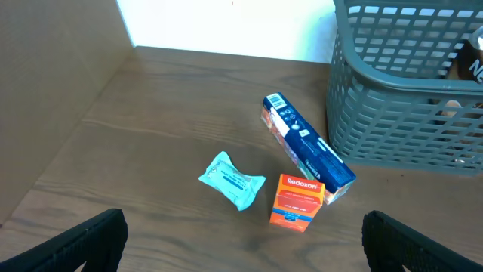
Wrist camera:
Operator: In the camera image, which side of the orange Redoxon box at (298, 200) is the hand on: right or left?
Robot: Left.
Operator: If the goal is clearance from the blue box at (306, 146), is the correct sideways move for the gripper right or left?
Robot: Left.
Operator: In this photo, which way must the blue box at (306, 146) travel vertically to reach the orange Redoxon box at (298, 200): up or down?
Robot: Down.
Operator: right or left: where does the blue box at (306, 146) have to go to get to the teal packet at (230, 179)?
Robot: Left.
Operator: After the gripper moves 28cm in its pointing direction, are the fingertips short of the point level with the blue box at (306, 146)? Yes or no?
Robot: Yes.
